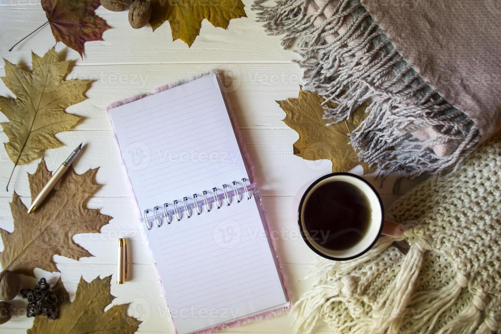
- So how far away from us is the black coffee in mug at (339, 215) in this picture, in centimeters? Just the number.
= 44.2
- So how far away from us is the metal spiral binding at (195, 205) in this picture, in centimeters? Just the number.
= 48.8
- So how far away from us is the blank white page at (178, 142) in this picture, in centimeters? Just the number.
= 49.4
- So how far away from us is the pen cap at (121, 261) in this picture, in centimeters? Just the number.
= 49.4
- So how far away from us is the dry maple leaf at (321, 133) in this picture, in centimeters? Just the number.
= 49.7
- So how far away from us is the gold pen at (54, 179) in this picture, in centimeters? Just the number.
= 49.8
